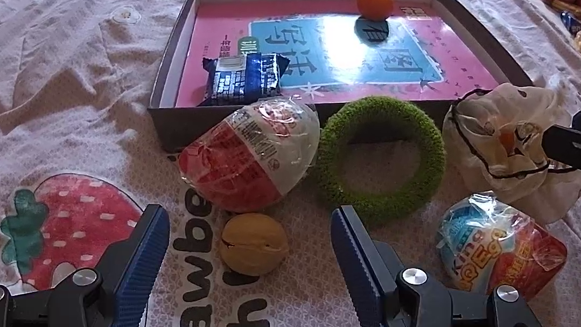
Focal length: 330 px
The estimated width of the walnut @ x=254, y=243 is 0.035 m.
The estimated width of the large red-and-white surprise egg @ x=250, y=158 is 0.050 m.
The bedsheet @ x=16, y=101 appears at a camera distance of 0.261 m.
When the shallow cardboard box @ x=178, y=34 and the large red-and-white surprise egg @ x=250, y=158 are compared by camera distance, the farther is the shallow cardboard box.
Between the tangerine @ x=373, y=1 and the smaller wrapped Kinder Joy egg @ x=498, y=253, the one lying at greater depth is the tangerine.
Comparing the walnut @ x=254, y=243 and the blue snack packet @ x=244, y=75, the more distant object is the blue snack packet.
